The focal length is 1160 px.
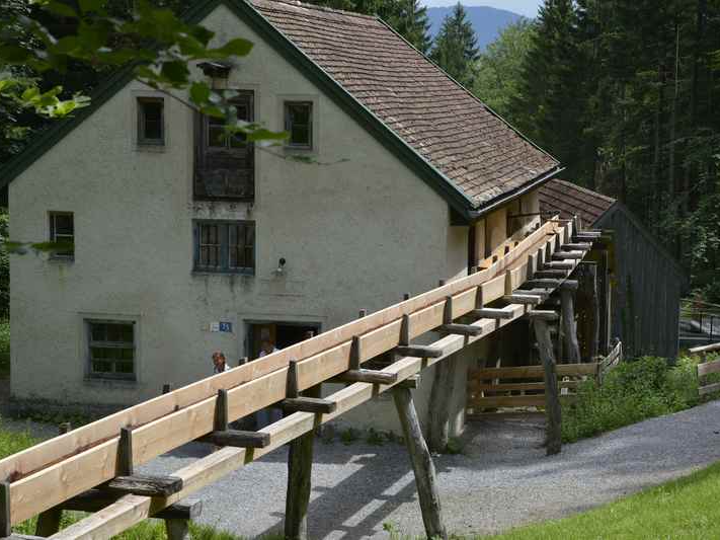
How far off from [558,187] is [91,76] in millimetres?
14658

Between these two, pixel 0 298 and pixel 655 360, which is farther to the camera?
pixel 0 298

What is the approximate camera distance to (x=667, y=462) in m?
16.2

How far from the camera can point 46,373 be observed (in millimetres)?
20720

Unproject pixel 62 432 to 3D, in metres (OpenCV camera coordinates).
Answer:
(-2.12, 1.16, 8.29)

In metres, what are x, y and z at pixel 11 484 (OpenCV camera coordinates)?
(-2.03, 1.25, 6.76)

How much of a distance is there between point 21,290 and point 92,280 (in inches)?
54.2

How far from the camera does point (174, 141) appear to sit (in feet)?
65.1

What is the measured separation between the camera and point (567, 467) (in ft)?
55.0

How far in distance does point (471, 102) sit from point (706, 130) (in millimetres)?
20320

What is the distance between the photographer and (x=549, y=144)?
6135 centimetres

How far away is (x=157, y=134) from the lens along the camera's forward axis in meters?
20.1

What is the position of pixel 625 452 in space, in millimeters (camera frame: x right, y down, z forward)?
(3903, 2682, 17041)

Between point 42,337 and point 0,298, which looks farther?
point 0,298

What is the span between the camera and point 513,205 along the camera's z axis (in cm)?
2381

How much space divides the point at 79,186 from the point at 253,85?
12.0 feet

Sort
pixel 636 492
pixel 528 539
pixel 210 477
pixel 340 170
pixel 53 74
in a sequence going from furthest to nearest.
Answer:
pixel 53 74 → pixel 340 170 → pixel 636 492 → pixel 528 539 → pixel 210 477

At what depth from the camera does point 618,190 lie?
2358 inches

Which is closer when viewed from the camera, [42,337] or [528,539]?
[528,539]

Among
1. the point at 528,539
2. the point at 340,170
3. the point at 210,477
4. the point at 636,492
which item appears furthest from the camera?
the point at 340,170

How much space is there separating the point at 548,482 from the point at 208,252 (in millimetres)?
7512

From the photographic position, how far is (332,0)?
40694mm

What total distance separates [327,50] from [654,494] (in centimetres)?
1018
